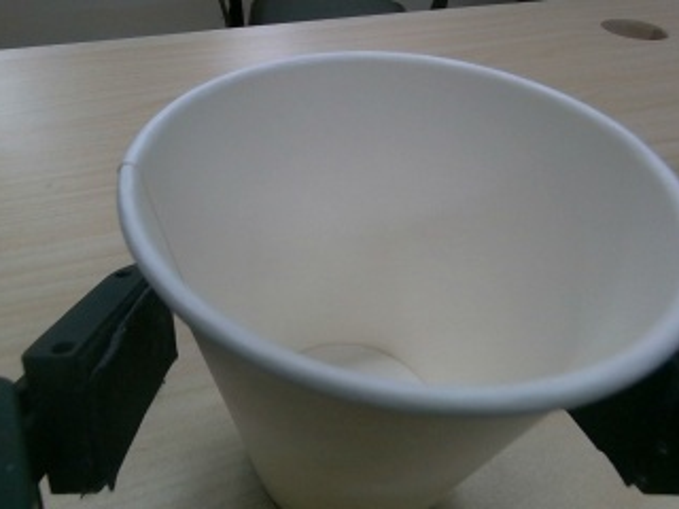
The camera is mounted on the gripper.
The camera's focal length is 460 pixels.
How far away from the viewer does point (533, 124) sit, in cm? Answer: 8.7 centimetres.
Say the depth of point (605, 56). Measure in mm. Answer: 349 millimetres.
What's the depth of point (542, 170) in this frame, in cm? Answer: 8.8 centimetres.
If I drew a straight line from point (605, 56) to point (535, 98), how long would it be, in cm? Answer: 32.8 centimetres.
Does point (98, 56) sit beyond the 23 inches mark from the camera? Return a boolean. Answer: False
